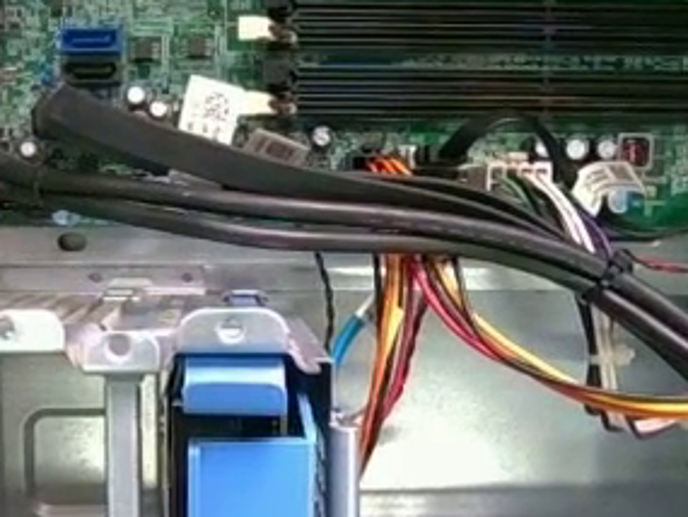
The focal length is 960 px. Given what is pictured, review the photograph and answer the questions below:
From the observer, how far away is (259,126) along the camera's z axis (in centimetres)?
28.4

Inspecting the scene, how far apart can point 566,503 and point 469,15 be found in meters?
0.163

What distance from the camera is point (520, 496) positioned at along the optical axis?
324mm

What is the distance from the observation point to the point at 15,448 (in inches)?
11.75

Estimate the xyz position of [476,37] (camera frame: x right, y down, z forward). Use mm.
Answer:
(38, -65, 292)

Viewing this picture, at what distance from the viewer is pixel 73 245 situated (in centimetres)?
29.2

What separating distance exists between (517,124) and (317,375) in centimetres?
15.0

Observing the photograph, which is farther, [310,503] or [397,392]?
[397,392]

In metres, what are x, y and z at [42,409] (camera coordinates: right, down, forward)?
(-0.098, 0.049, 0.299)

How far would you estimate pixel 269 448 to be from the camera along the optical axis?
0.153 meters

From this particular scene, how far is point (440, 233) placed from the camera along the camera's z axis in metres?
0.232

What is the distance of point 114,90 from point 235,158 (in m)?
0.079

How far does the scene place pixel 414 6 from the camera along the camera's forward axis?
29.1 cm

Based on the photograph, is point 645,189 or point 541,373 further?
point 645,189

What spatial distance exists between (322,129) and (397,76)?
0.091ft

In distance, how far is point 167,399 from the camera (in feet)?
0.512
